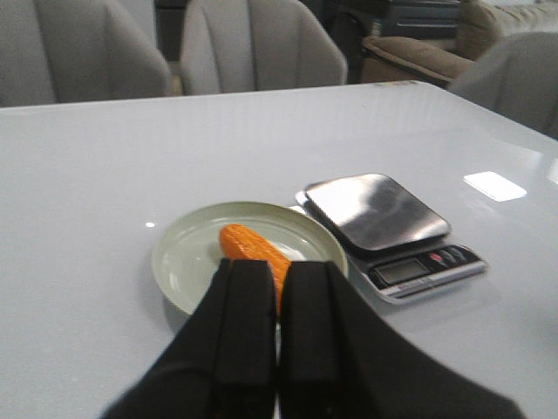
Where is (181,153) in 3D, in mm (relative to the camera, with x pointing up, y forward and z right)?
(59, 685, -157)

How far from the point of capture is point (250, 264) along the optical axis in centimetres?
10.9

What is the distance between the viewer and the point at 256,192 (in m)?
0.601

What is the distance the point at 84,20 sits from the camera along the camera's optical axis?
1.016 metres

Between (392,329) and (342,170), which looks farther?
(342,170)

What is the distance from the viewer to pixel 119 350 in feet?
1.201

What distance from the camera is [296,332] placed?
0.086 metres

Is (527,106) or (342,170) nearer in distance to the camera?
(342,170)

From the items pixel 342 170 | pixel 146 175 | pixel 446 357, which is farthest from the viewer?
pixel 342 170

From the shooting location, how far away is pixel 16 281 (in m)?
0.423

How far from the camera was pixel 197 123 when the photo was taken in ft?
2.593

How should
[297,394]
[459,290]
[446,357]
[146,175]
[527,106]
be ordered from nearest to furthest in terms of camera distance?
[297,394] → [446,357] → [459,290] → [146,175] → [527,106]

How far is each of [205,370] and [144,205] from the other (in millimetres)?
508

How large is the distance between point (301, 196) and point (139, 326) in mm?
252

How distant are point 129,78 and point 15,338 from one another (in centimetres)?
80.3

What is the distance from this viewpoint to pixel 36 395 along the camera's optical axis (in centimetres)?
32.7

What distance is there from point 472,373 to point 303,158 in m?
0.410

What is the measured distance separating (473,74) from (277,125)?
58.3 cm

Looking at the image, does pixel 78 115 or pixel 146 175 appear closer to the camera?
pixel 146 175

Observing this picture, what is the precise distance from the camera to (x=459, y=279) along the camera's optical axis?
0.449 metres

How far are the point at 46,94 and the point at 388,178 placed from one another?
0.862 m

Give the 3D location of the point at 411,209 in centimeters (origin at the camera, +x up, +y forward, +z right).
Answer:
(-2.3, 52.8, 16.2)

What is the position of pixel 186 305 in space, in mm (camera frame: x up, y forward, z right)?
(-106, 396, -86)
